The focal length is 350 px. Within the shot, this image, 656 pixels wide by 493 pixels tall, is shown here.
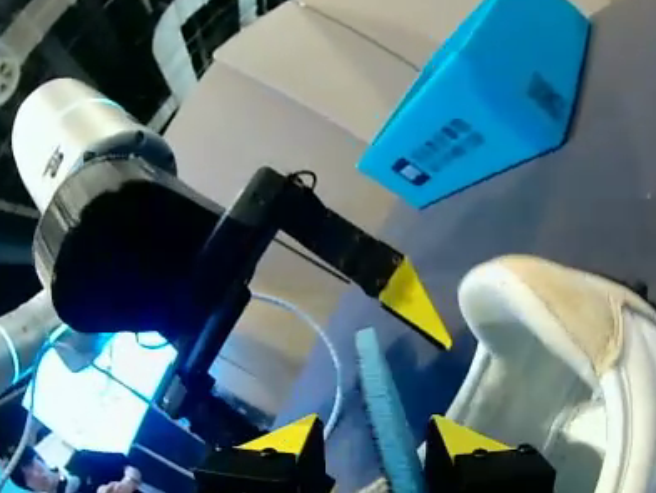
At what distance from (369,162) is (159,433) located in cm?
168.4

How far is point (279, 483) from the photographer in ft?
0.214

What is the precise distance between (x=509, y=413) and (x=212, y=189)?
1.859 meters

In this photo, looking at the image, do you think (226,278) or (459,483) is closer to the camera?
(459,483)

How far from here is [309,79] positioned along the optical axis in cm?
176.5

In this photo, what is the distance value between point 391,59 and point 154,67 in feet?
15.210

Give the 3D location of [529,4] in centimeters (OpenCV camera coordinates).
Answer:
(23.3, -31.8, 31.0)

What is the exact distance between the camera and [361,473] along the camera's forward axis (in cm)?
30.5

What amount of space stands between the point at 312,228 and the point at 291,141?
169.9cm

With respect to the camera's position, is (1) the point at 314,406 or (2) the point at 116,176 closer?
(2) the point at 116,176

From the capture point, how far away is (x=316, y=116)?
173.5 cm

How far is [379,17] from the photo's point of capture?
1921 millimetres

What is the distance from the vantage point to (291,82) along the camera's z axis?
5.652 feet

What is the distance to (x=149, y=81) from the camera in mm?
4861

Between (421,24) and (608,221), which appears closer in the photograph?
(608,221)

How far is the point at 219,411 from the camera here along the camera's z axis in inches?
6.07

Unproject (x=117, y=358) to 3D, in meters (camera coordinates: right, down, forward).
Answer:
(-1.062, 0.506, 1.454)

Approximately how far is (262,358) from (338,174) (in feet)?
3.510

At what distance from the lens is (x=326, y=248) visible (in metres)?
0.150

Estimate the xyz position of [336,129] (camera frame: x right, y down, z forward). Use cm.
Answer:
(3.1, -60.4, 174.7)

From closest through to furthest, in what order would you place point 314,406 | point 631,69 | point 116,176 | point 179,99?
1. point 116,176
2. point 631,69
3. point 314,406
4. point 179,99

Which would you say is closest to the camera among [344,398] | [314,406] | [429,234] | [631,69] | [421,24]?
[631,69]

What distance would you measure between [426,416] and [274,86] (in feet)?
5.797
